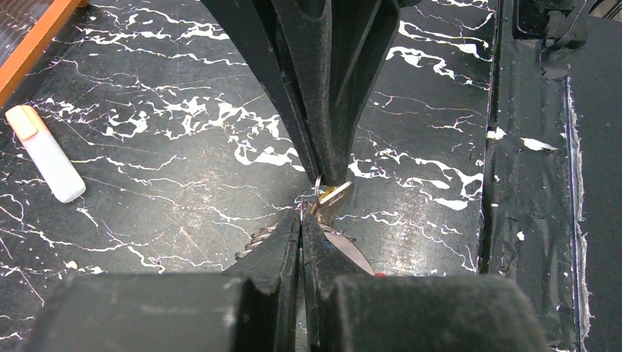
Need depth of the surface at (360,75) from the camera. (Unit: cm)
It's 13.5 centimetres away.
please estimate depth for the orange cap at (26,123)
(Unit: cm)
Somewhere near 28.6 centimetres.
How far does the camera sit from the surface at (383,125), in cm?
About 29.4 centimetres.
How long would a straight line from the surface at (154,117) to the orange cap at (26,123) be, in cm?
Just about 11.1 centimetres.
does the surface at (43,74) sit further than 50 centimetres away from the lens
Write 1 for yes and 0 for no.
0
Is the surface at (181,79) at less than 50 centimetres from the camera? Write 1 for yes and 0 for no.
1
